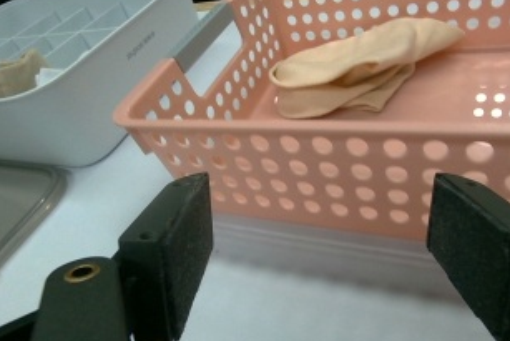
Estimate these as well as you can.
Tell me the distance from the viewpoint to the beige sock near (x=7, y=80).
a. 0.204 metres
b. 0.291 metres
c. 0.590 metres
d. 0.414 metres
b

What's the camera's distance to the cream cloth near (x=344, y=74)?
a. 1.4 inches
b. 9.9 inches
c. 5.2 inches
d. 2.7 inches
b

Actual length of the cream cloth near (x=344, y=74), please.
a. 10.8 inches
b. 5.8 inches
b

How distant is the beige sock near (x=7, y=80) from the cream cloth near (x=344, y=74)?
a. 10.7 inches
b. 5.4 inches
a

